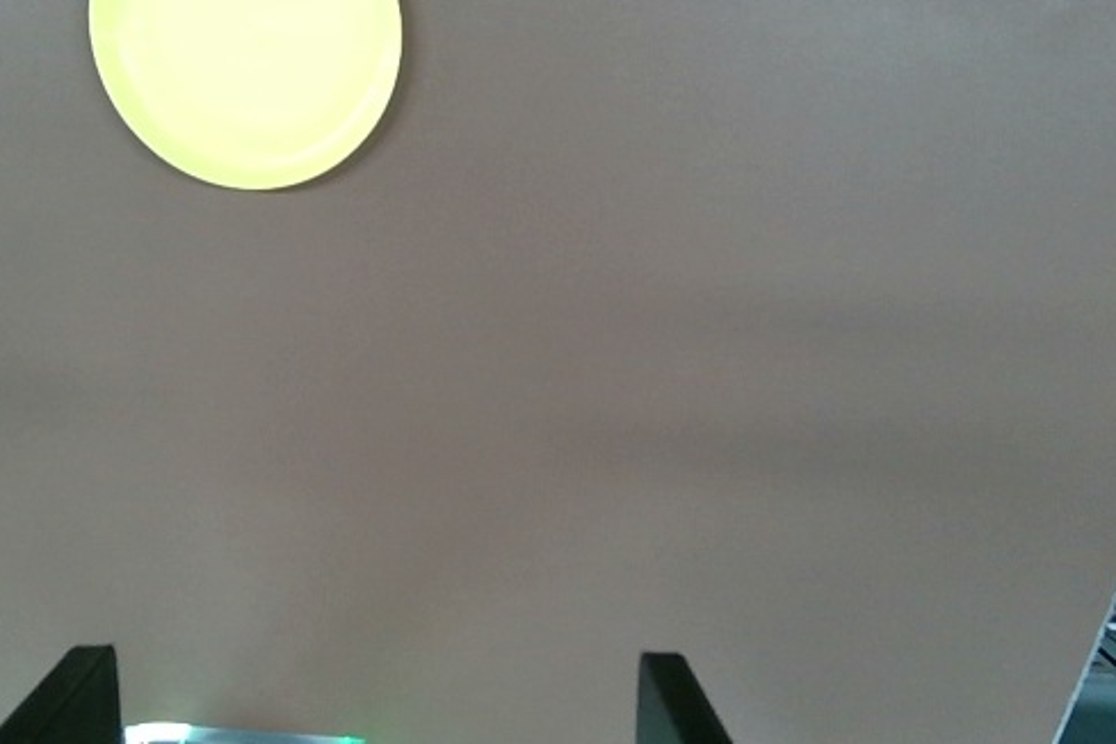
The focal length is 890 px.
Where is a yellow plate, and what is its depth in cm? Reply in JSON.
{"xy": [245, 5], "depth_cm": 53.2}
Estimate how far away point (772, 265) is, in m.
0.596
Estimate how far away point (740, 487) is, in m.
0.649
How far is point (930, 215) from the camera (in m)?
0.586
